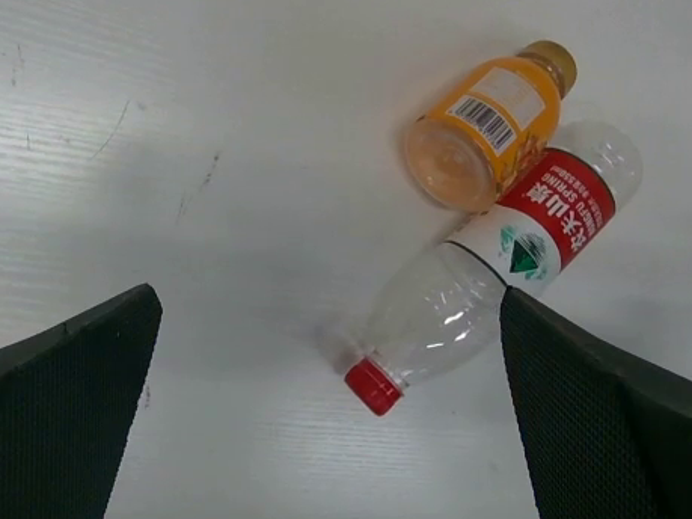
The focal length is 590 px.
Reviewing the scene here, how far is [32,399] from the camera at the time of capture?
3.60 inches

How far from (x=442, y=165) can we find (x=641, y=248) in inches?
8.11

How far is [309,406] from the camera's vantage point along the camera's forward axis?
1.198ft

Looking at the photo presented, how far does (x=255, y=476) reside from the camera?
0.358m

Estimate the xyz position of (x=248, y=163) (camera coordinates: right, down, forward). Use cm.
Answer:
(-5.5, -5.4, 33.1)

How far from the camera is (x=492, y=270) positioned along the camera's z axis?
33.3cm

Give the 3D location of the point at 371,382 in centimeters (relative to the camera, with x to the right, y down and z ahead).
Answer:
(1.5, 7.0, 34.1)

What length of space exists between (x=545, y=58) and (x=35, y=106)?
0.285 metres

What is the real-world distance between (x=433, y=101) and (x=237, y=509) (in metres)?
0.274

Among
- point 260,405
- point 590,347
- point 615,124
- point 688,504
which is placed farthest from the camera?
point 615,124

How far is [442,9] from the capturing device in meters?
0.361

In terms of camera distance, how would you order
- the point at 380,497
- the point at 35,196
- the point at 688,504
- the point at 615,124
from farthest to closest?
the point at 615,124, the point at 380,497, the point at 35,196, the point at 688,504

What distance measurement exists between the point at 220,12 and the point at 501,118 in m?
0.161

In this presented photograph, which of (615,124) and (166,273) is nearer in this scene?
(166,273)

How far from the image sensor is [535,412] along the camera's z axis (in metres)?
0.118

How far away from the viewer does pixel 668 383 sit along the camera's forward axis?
0.286ft

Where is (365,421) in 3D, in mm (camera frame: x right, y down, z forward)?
(12, 102, 380)

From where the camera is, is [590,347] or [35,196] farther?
[35,196]

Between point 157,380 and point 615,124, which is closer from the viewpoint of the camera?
point 157,380

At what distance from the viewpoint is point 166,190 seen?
318mm

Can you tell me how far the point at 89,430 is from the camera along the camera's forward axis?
0.365 feet

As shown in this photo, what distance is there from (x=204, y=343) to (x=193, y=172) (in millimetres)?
95

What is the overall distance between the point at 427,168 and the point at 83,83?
0.627 ft
